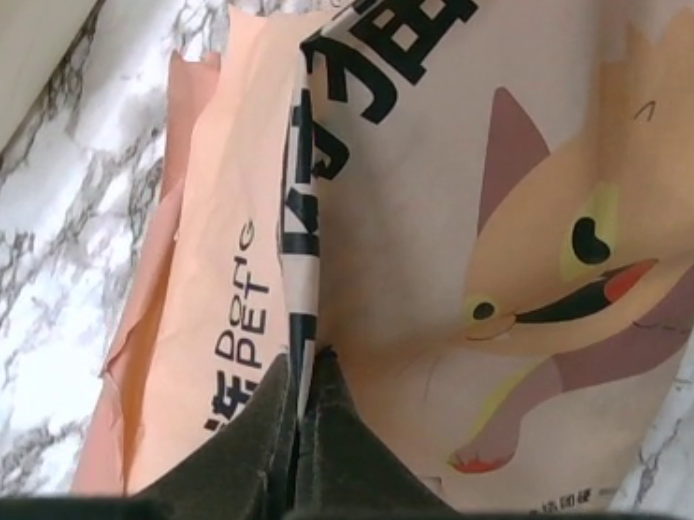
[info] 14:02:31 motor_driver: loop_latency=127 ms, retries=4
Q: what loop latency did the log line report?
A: the loop latency was 127 ms.
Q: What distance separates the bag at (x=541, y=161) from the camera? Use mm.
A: 136 mm
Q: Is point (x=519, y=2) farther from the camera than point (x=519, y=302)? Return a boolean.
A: false
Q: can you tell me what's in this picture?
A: a dark gripper is at a pinkish pet product bag with a cartoon cat and chinese lettering on it, lying on a marble-patterned surface.
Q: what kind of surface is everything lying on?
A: it's a white surface with grey marble-style veining.
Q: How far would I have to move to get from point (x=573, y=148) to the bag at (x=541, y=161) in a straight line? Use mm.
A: 7 mm
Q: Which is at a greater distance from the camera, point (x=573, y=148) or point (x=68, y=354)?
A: point (x=68, y=354)
